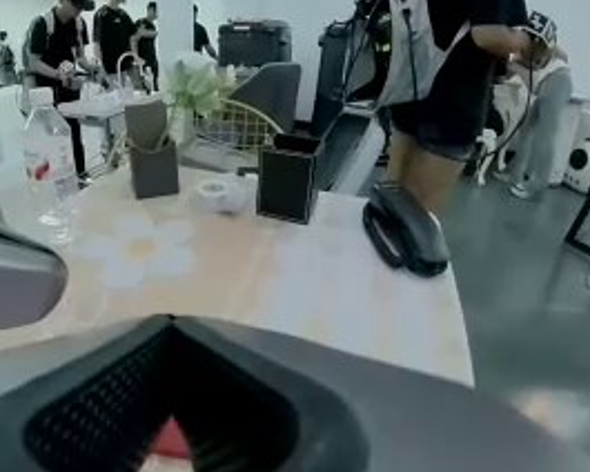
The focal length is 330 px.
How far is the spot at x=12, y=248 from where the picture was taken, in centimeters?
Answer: It's roughly 8.7cm from the lens.
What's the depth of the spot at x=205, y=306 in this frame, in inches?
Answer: That's 14.8in.
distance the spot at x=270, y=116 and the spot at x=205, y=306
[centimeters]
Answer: 127.8cm
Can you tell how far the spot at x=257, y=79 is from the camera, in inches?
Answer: The depth is 50.8in.
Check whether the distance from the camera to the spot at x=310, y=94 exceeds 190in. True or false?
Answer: False
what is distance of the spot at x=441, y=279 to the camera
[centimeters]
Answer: About 46.7cm.
